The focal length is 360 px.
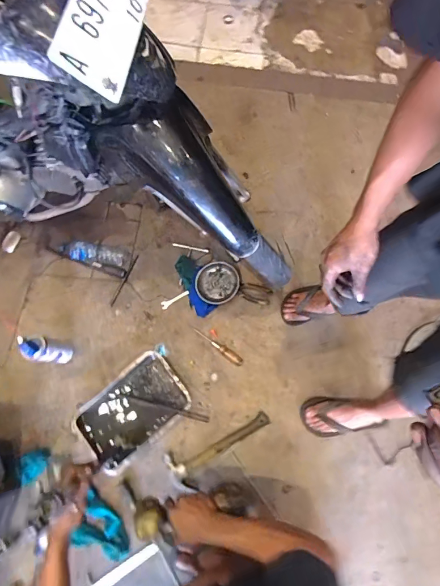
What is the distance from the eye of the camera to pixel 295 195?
4.450 ft

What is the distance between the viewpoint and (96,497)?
1.142 metres

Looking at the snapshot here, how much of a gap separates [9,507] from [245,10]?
2.128 metres

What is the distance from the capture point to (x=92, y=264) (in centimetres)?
131.7

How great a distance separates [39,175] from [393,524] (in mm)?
1420

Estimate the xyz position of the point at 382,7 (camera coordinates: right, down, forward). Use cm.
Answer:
(80.1, -141.9, 153.2)

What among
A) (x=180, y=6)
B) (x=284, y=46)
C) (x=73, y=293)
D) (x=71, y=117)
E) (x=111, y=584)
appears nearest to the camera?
(x=71, y=117)

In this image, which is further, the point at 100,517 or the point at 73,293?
the point at 73,293

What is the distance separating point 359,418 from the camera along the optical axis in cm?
111.8

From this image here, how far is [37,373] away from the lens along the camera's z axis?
1279 mm

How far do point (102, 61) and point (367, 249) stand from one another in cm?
46.5

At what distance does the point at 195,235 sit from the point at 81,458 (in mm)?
784

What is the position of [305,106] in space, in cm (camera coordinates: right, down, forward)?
(37.1, -81.0, 143.4)

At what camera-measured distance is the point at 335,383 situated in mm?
1205

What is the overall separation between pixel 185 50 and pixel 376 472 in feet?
6.080

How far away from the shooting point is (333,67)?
1507 millimetres

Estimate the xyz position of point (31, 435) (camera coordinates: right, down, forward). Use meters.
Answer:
(-0.563, 0.413, 1.248)

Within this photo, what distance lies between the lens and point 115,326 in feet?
4.214

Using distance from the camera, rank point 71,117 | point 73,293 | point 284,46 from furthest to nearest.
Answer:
point 284,46
point 73,293
point 71,117

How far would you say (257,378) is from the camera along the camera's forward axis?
121.3 centimetres

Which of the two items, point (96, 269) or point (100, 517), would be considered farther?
point (96, 269)

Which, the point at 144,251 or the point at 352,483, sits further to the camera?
the point at 144,251

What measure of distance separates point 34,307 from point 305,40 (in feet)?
5.319
